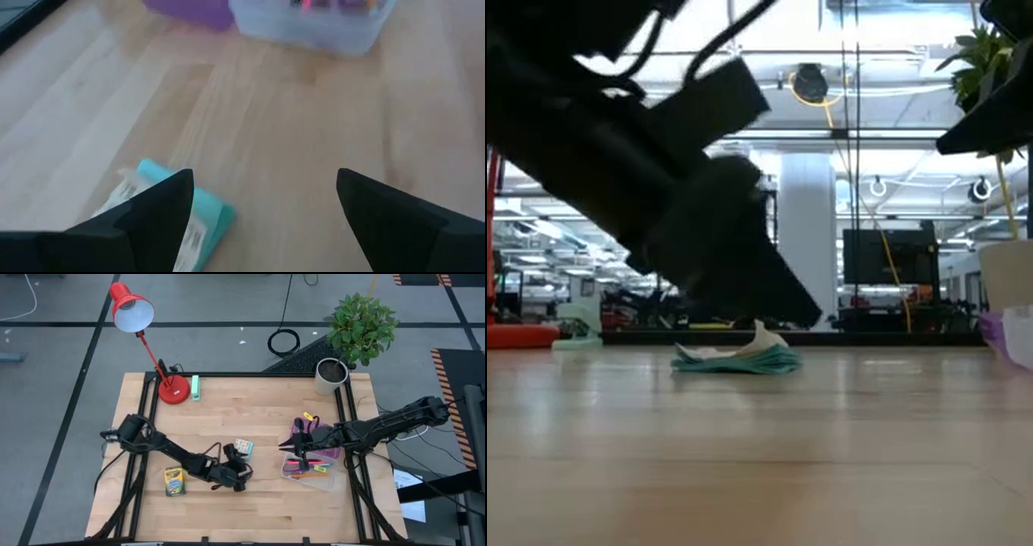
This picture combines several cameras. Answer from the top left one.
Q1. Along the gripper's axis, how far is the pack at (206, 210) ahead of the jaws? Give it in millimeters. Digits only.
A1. 14

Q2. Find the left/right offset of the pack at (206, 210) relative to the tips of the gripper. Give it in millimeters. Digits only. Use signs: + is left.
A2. 31

